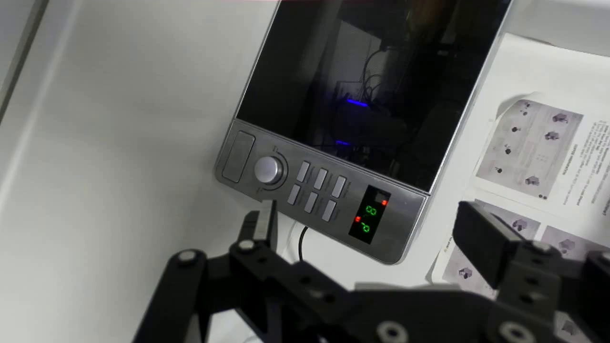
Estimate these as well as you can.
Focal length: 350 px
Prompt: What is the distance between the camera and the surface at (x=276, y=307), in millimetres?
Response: 95 millimetres, roughly.

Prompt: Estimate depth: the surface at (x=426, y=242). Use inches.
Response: 27.1 inches, roughly.

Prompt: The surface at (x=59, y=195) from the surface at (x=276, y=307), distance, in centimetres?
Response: Approximately 27.5 centimetres.

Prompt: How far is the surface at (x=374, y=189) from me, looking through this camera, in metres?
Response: Maybe 0.337 metres.

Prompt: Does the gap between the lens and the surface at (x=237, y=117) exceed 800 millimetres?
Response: no

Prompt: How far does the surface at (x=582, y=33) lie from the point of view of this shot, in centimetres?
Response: It's roughly 55.3 centimetres from the lens.

